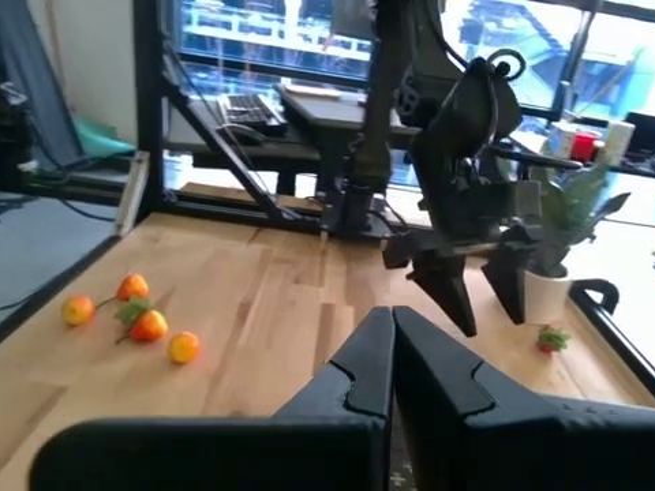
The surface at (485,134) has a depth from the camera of 37 cm.
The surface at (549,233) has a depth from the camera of 56 cm.
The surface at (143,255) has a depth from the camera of 65 cm.
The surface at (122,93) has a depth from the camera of 327 cm.
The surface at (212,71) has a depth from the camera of 361 cm.
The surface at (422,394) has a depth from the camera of 7 cm.
